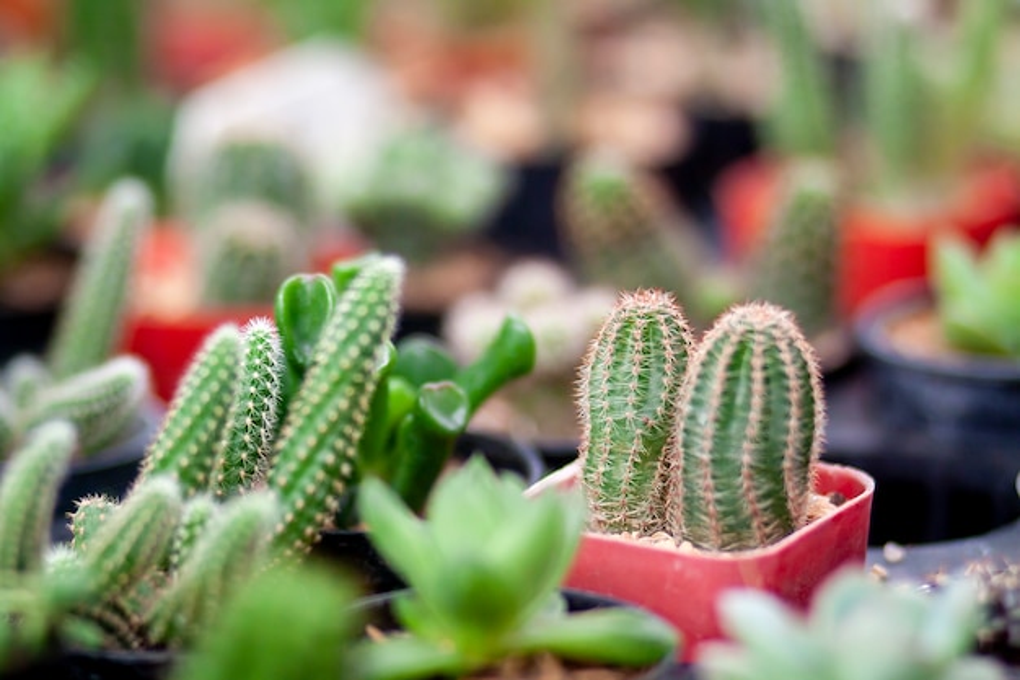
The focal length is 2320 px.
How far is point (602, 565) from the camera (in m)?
0.46
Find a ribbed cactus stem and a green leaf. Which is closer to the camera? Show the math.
Ribbed cactus stem: at (333, 403), depth: about 45.6 cm
Green leaf: at (603, 636), depth: about 40.9 cm
Comparison: 40.9 < 45.6
Closer to the camera: green leaf
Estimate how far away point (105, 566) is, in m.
0.42
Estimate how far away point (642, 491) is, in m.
0.47
